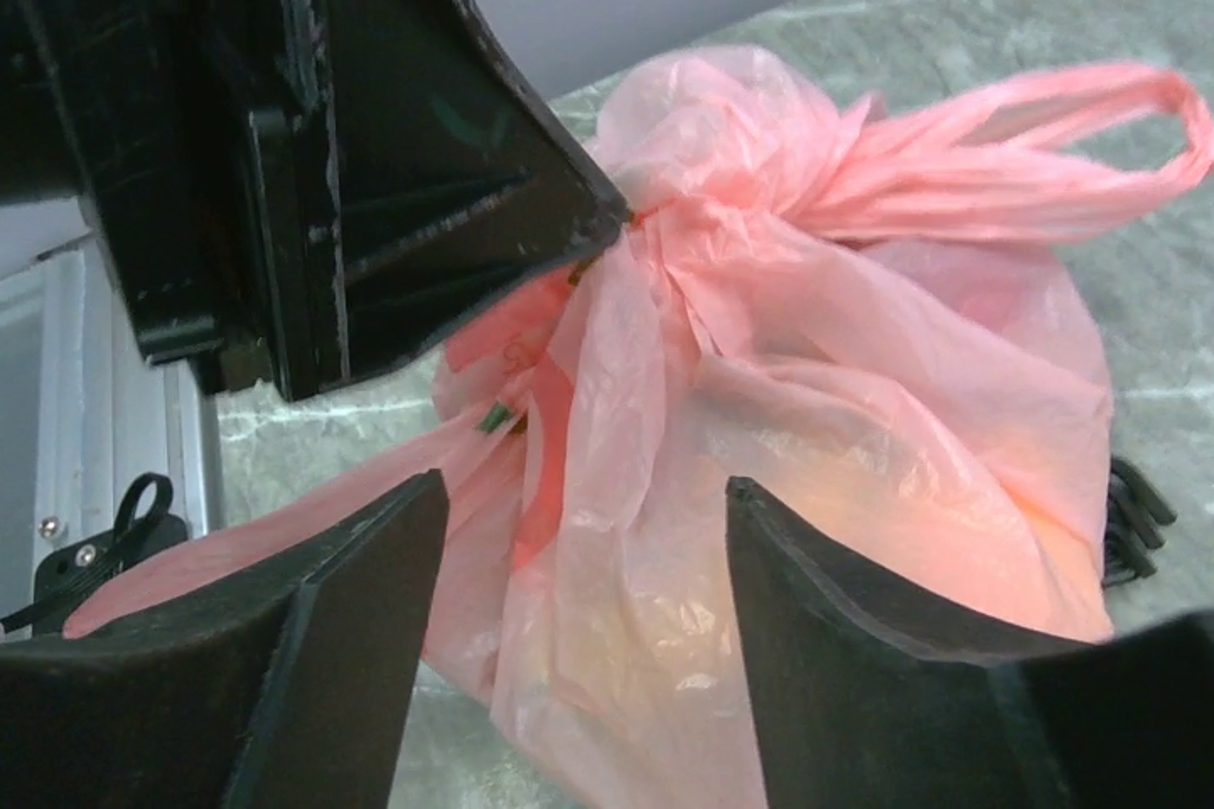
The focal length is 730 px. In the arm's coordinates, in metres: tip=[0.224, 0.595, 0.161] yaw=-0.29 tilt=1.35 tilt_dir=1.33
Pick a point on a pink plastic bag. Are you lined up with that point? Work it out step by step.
Pink plastic bag: at (820, 337)
Where the gripper would land if lowered straight down: (597, 516)
Gap right in the image: about 0.055 m
Gap up in the image: about 0.052 m
Image right, in the arm's axes = (cos(yaw), sin(yaw)) = (cos(-0.29), sin(-0.29)) = (0.958, -0.286)
Image up, in the arm's axes = (-sin(yaw), cos(yaw)) = (0.286, 0.958)
Move = gap right * image right + gap up * image up = 0.055 * (0.958, -0.286) + 0.052 * (0.286, 0.958) = (0.068, 0.034) m
Goal = tip + move = (0.224, 0.595) + (0.068, 0.034) = (0.292, 0.629) m
Distance to move = sqrt(0.068^2 + 0.034^2) = 0.076 m
Lined up (within 0.02 m)? 0.076 >= 0.02, so no
